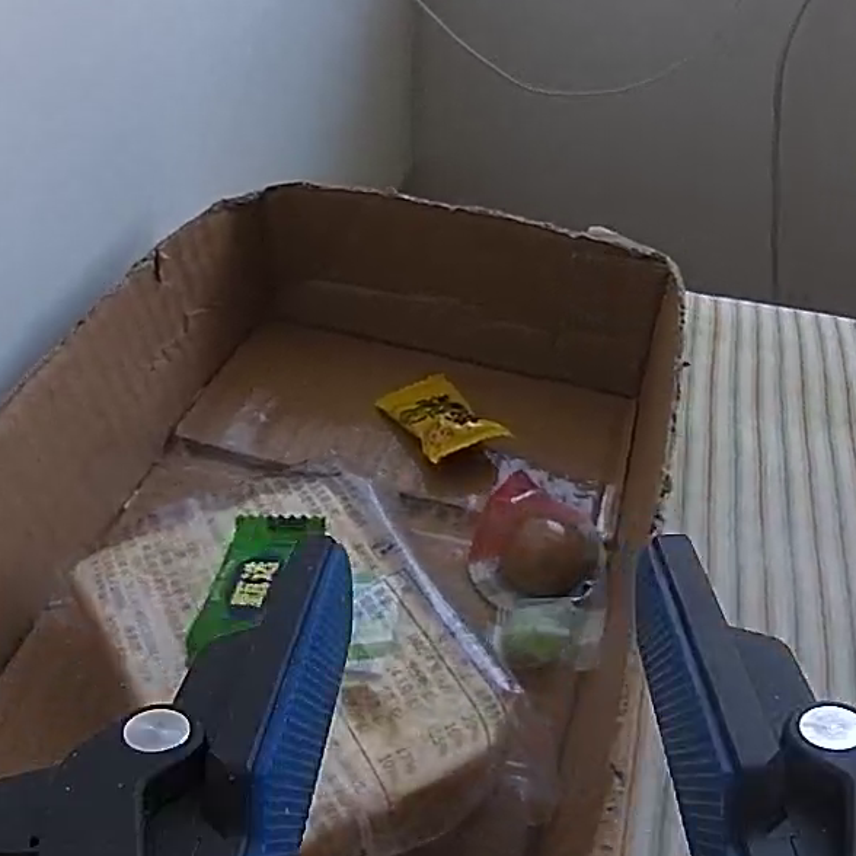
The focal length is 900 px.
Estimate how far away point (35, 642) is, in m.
0.22
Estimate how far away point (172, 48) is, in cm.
31.8
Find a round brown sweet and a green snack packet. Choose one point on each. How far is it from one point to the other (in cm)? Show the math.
Round brown sweet: at (548, 555), depth ≈ 25.4 cm
Green snack packet: at (256, 542), depth ≈ 21.1 cm
Offset in the image plane ≈ 7.5 cm
Depth offset = 25.4 − 21.1 = 4.3 cm
Straight-line distance = √(offset in the image plane² + depth offset²) = √(7.5² + 4.3²) = 8.6 cm
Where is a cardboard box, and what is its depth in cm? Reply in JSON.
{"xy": [264, 325], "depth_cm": 34.9}
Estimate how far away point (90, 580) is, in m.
0.21
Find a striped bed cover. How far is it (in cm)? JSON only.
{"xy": [830, 456], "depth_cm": 31.5}
